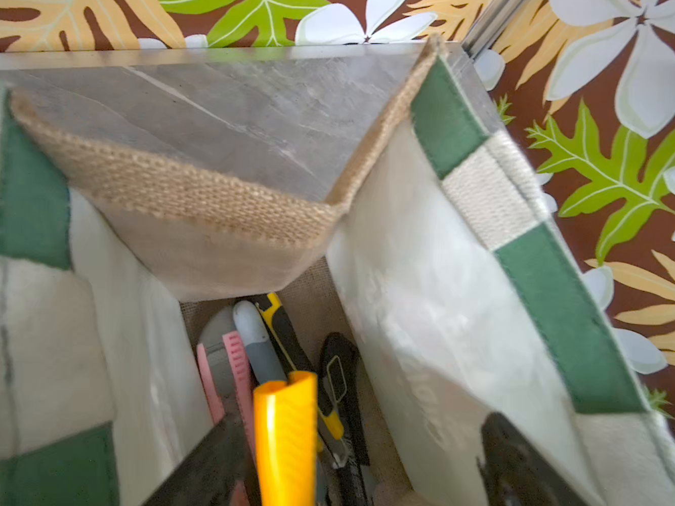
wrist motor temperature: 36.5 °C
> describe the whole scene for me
The camera looks down into an open fabric bag with a pale lining, a burlap-like edge and green and off-white bands. A few slim tools and other items, in orange, pink, grey and black with yellow, sit at the bottom. Around it are a grey marbled surface and a brown cloth printed with leaves and white flowers.
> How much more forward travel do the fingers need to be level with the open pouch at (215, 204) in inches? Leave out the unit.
1.3
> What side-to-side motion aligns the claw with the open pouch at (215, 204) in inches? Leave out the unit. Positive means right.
-1.7
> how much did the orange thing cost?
Can't tell the price from a photo.
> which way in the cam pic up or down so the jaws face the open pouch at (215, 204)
up
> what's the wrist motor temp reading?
The wrist motor temperature reads 36.5 °C.
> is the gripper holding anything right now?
I can't see anything held between the two dark, blurry fingertips at the bottom of the frame.
